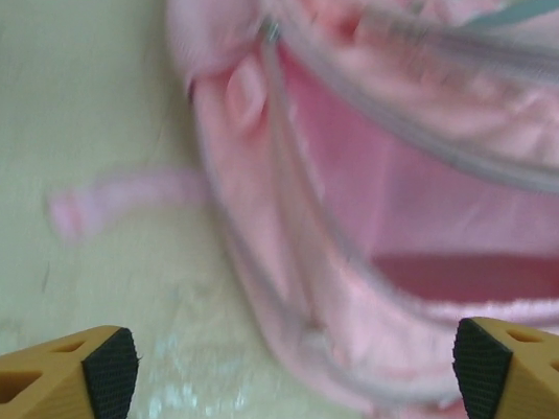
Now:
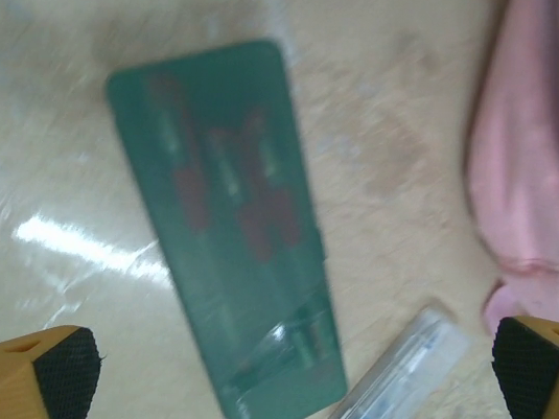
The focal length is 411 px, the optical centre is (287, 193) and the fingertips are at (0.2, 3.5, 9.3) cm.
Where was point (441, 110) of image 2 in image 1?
[234, 312]
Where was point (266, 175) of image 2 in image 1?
out of view
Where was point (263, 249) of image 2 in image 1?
out of view
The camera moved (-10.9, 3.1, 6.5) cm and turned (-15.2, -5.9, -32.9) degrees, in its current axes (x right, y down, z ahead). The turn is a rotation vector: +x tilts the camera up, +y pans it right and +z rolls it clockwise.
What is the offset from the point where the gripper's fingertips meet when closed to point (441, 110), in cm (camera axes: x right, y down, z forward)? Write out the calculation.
Match in image 1: (234, 312)
Lens distortion: small
With the camera's turn undone = (234, 312) rotated by (15.2, 5.9, 32.9) degrees = (252, 171)
Disparity in x = 252 - 441 = -189 px
Pixels from centre = 252 - 287 = -35 px
Depth = (focal length × move right - pixels from centre × move ahead) / disparity = (411 × (-10.9) - (-35) × 6.5) / (-189) = (-4479.9 - (-227.5)) / (-189) = -4252.4 / (-189) = 22.5 cm
Right of the camera = (x - centre x) × depth / focal length = (441 - 287) × 22.5 / 411 = 8.4 cm
Down from the camera = (y - centre y) × depth / focal length = (110 - 193) × 22.5 / 411 = -4.5 cm
Offset = (right, down, depth) - fingertips = (8.4, -4.5, 22.5) - (0.2, 3.5, 9.3) = (8.2, -8.0, 13.2) cm
Between the fingers? no
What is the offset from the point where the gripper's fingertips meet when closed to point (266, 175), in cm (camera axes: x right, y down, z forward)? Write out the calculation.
Match in image 1: out of view, so can't triangulate
Estimated depth ≈ 18.2 cm
Right of the camera = (x - centre x) × depth / focal length = (266 - 287) × 18.2 / 411 = -0.9 cm
Down from the camera = (y - centre y) × depth / focal length = (175 - 193) × 18.2 / 411 = -0.8 cm
Offset = (right, down, depth) - fingertips = (-0.9, -0.8, 18.2) - (0.2, 3.5, 9.3) = (-1.1, -4.3, 8.9) cm
Between the fingers? no
